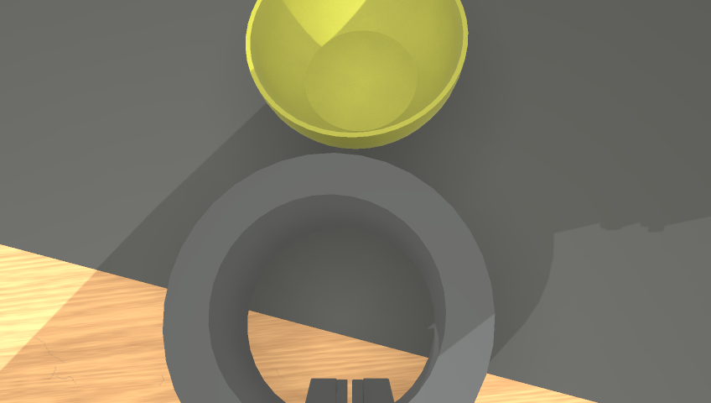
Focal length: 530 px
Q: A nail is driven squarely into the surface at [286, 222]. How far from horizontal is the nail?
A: approximately 0 deg
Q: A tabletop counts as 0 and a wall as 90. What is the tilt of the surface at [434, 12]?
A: approximately 69 deg
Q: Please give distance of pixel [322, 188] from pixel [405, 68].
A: approximately 8.6 centimeters
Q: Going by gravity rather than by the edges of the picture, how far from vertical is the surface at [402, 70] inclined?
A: approximately 90 deg
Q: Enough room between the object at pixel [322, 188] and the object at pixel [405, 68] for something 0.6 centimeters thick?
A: yes
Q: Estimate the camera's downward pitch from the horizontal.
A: approximately 73 deg
